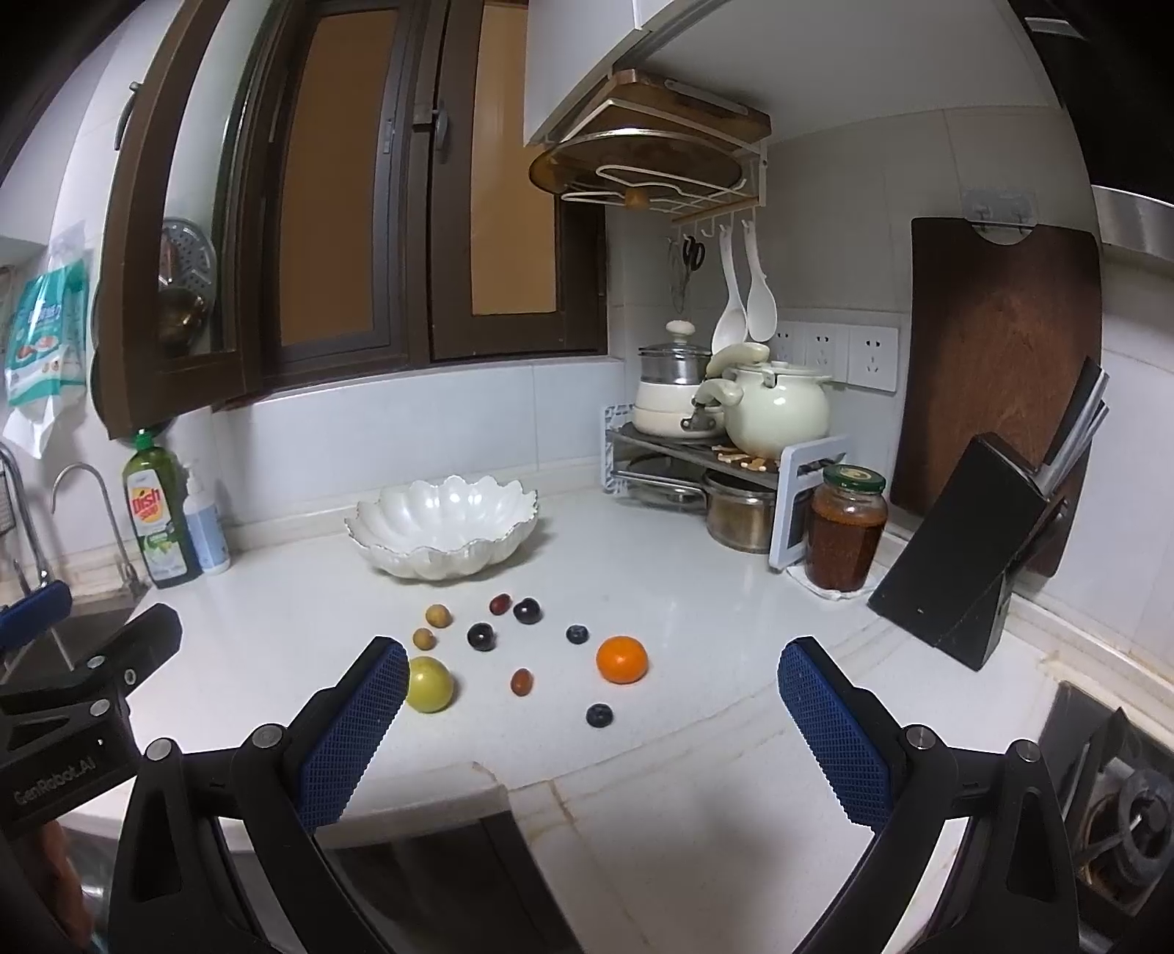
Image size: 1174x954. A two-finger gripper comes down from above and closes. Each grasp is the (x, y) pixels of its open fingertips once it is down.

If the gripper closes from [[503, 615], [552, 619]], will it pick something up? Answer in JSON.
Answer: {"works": true}

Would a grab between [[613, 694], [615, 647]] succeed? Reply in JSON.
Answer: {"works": true}

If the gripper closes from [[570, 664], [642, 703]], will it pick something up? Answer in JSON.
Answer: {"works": false, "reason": "slips"}

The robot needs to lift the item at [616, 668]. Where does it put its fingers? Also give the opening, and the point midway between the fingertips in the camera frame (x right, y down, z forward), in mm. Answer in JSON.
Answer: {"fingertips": [[582, 655], [655, 691]], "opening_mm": 82, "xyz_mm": [21, 151, 387]}

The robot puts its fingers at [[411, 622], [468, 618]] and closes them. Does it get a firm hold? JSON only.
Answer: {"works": true}

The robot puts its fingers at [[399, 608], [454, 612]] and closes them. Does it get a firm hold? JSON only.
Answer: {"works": false, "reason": "slips"}

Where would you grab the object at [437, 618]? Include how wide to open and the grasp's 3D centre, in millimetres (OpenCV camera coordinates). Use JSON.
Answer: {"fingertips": [[410, 619], [469, 624]], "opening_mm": 71, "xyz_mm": [-169, 128, 464]}

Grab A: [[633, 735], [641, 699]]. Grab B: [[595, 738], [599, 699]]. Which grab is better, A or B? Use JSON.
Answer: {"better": "B", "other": "misses"}

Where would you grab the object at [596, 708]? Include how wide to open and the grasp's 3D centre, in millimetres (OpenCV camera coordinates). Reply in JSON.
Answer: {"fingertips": [[572, 718], [625, 718]], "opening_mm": 43, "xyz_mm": [5, 174, 341]}

